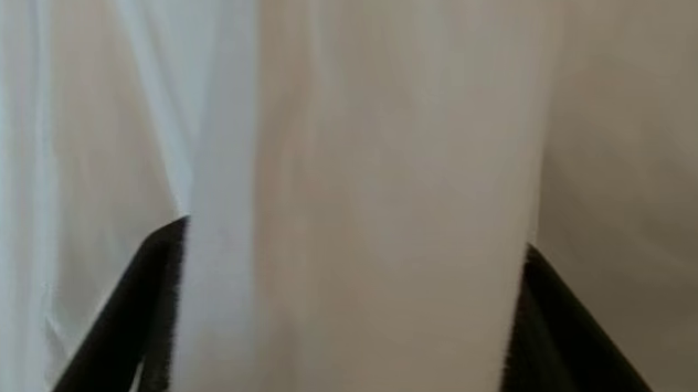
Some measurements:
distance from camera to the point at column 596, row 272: 15cm
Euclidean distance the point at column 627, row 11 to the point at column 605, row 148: 3cm
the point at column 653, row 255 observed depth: 15cm
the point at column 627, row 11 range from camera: 16cm
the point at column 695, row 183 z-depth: 15cm
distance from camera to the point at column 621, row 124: 16cm
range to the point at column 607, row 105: 16cm
